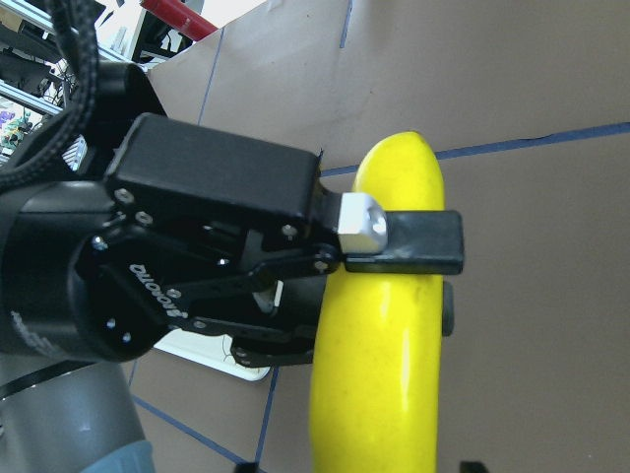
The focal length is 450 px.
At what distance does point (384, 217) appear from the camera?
0.492 feet

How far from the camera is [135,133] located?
13.6cm

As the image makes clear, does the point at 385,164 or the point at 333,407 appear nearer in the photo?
the point at 333,407

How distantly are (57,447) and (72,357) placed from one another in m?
0.07

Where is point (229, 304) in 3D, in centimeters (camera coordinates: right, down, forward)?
(-3.4, 2.8, 18.2)

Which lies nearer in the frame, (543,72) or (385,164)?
(385,164)

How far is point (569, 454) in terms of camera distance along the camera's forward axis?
34.5 centimetres

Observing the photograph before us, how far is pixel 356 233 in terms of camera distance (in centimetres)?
14.1

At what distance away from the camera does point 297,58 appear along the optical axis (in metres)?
0.77

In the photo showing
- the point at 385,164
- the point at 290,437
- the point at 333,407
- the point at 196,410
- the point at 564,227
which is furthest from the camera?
the point at 196,410

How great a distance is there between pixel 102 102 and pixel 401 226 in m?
0.14

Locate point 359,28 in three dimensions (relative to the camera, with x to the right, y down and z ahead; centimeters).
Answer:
(6.4, -30.6, 67.3)

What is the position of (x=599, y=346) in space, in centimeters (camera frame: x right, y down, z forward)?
(21.9, 8.6, 35.1)

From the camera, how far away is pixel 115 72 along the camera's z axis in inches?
7.89

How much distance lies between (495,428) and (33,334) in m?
0.36

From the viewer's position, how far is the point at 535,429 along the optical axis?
0.37 meters

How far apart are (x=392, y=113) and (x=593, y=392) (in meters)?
0.38

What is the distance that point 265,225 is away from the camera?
13.5cm

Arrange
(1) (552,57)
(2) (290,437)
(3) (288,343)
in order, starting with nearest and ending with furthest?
(3) (288,343)
(1) (552,57)
(2) (290,437)

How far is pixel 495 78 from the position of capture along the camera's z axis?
0.48 metres

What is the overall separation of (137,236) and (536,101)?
423mm

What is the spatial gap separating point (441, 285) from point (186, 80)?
1057 millimetres

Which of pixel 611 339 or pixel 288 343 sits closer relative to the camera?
pixel 288 343
